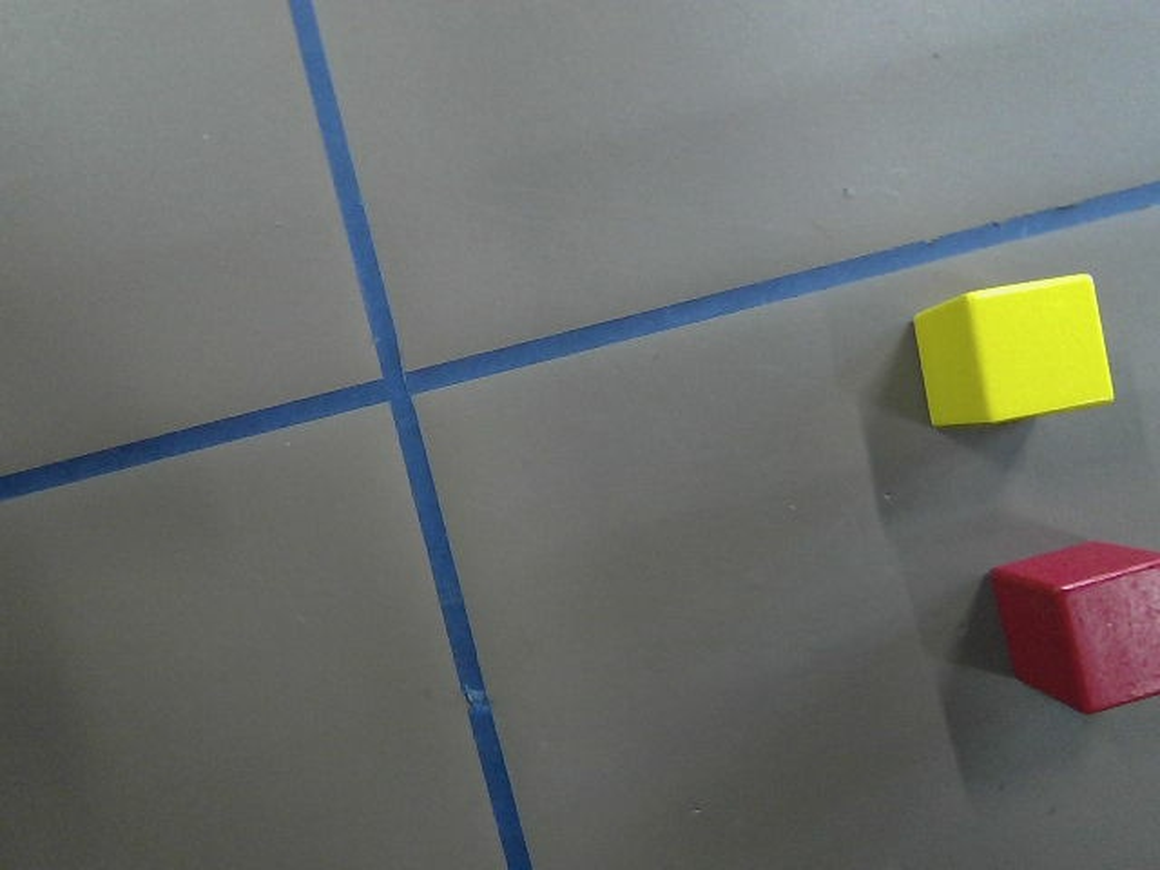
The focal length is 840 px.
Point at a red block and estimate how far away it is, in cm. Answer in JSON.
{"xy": [1077, 606], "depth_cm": 31.0}
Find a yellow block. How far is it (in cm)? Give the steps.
Location: (1012, 352)
Endpoints: (1001, 286), (1024, 416)
Size in the image = sqrt((1024 - 1001)^2 + (416 - 286)^2) = 132 px
True size ≈ 4.9 cm
Distance = focal length * true size / size in the image = 840 * 4.9 / 132 = 31.2 cm
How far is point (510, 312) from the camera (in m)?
0.357
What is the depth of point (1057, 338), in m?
0.312
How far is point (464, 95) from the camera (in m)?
0.359
